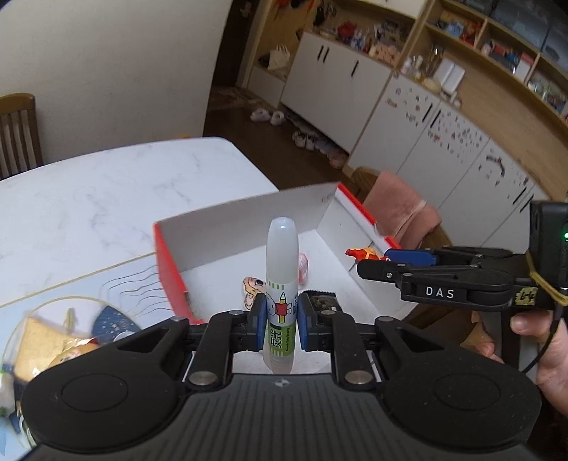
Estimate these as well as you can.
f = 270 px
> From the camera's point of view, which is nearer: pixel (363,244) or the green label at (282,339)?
green label at (282,339)
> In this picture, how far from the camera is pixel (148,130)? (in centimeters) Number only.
111.7
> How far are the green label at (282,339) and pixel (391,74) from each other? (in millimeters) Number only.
2014
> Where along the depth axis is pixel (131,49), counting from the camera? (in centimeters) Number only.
75.9
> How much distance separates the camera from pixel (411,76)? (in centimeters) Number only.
148.4
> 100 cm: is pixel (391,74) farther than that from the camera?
yes
